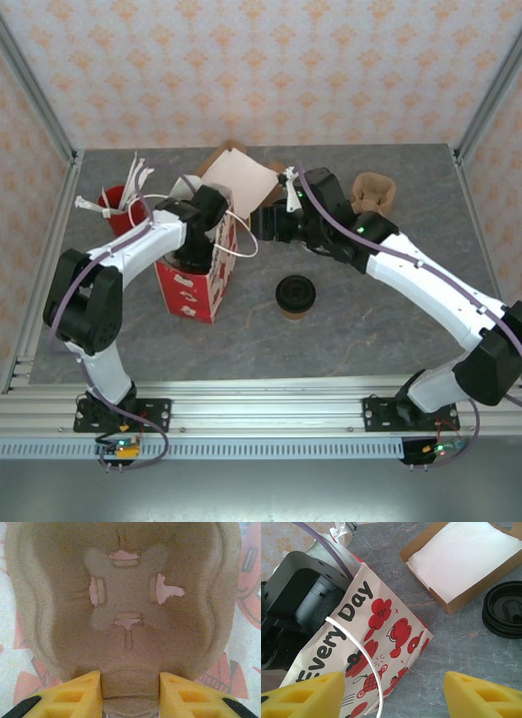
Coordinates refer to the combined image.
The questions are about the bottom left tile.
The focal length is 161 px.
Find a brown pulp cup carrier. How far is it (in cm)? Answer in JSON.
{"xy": [126, 603], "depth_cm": 11.6}
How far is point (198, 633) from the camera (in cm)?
8.8
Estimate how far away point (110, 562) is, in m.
0.111
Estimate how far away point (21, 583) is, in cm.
7.8
